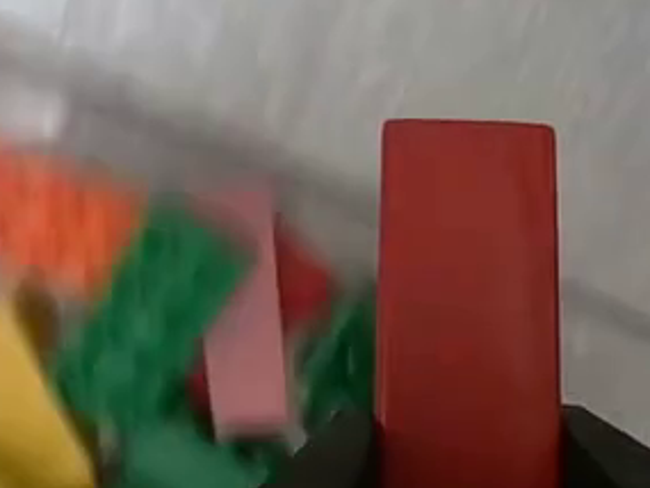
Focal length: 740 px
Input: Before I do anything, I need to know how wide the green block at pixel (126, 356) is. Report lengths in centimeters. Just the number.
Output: 3.1
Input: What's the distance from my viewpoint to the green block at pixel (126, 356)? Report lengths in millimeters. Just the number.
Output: 205
